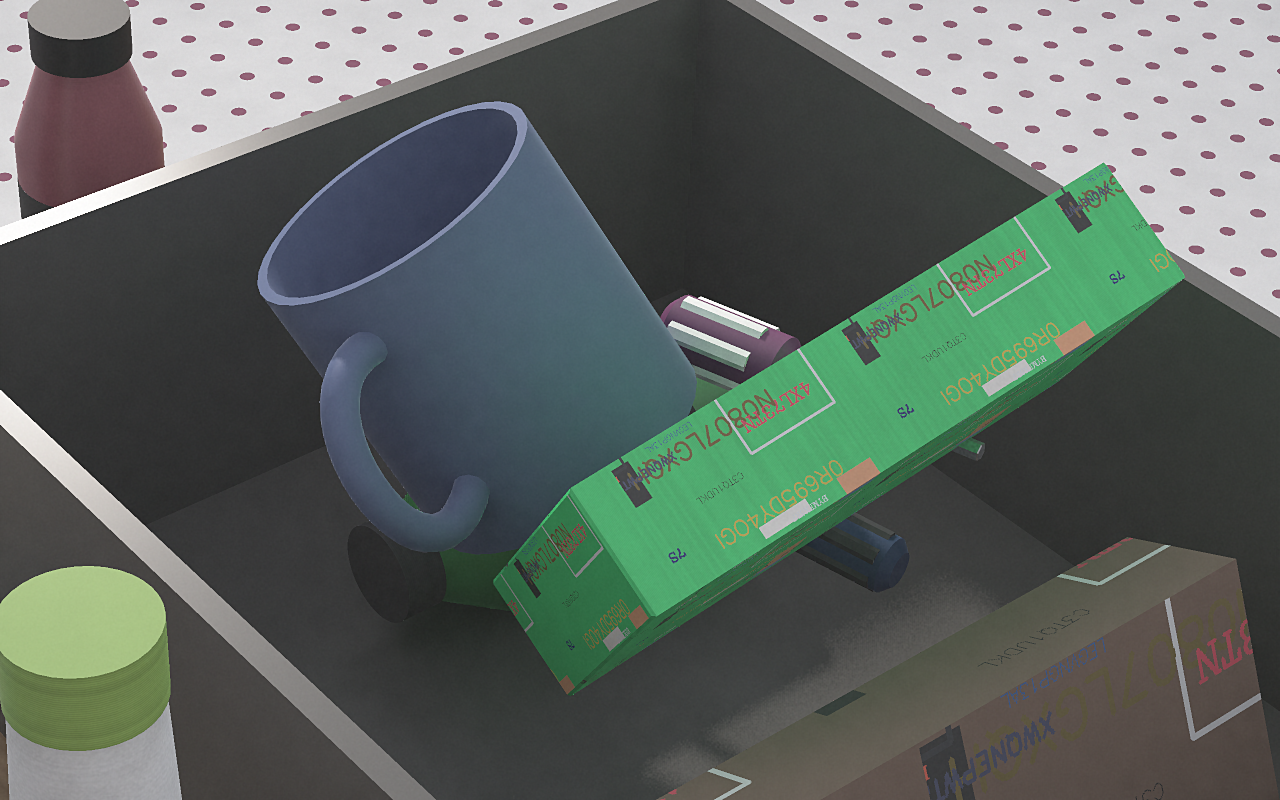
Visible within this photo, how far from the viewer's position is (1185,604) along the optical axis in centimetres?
75.1

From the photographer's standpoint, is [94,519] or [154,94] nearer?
[94,519]

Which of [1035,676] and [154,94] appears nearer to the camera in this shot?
[1035,676]

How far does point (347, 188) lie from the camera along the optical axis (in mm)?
818

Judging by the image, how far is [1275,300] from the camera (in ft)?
8.252

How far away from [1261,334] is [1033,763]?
0.153 metres

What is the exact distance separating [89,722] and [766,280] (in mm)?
488

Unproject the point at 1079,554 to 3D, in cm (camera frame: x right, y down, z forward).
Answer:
(13.3, 4.7, 90.1)

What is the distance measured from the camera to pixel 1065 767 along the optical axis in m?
0.731

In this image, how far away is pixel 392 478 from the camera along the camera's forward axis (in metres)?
0.925

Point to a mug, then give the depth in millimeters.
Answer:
(470,332), 756 millimeters

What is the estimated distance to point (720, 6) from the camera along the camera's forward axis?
942 millimetres

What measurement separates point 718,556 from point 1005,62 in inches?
85.91

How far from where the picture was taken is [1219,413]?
0.831m

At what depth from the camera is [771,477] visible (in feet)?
2.295

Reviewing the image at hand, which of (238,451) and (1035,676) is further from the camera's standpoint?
(238,451)

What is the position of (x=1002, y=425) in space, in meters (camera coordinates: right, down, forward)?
(0.110, 0.008, 0.907)

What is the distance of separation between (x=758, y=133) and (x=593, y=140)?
53mm
